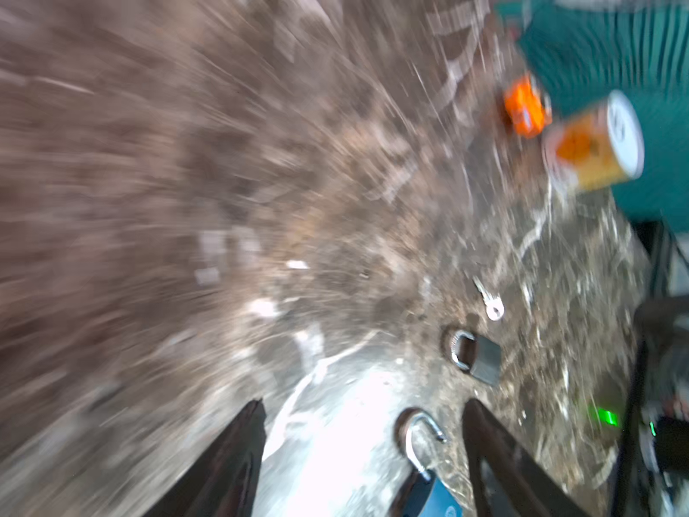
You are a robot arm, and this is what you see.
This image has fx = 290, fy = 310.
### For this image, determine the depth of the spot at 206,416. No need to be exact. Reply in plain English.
157 millimeters.

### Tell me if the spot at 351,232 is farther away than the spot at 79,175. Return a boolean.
true

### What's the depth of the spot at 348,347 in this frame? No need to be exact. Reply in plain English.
Somewhere near 193 millimeters.

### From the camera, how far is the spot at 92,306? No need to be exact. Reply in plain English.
About 145 millimeters.

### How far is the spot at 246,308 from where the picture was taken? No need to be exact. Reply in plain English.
About 172 millimeters.

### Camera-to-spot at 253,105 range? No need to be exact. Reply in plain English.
Around 189 millimeters.

